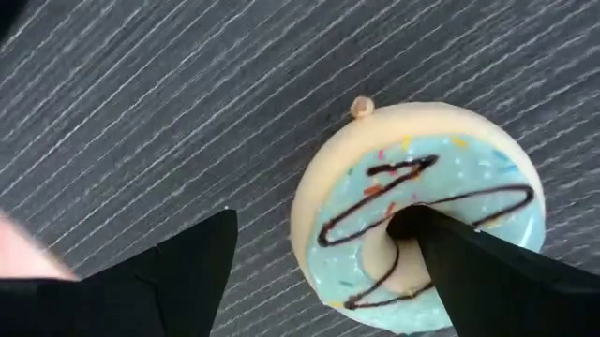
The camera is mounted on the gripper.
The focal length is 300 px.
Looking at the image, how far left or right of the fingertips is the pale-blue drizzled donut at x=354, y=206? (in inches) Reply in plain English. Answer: Close to 0.2 in right.
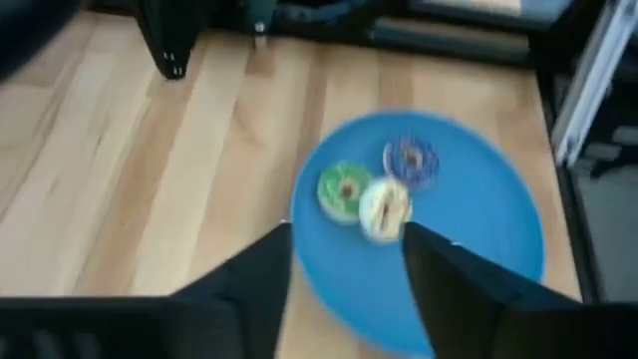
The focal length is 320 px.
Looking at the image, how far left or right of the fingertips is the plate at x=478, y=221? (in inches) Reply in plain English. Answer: Close to 4.8 in right.
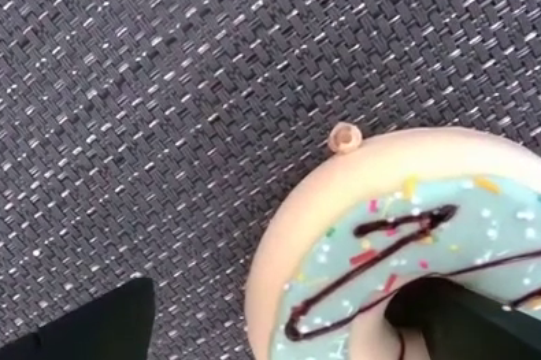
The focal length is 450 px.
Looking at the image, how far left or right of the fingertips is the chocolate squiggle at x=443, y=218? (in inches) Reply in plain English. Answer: Close to 1.1 in right.
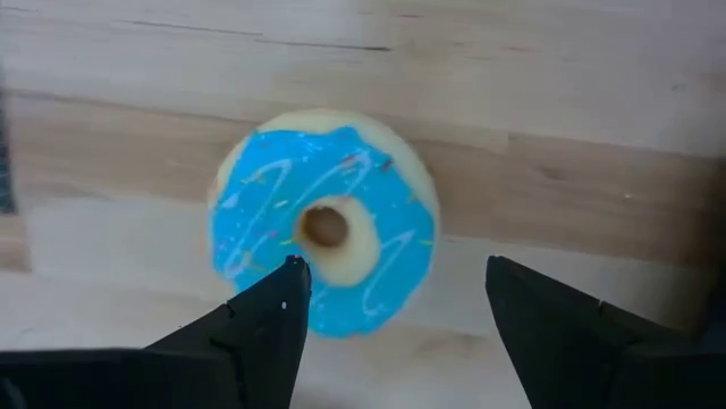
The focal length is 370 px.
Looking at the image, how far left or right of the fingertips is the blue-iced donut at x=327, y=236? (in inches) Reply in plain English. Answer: Close to 1.0 in left.
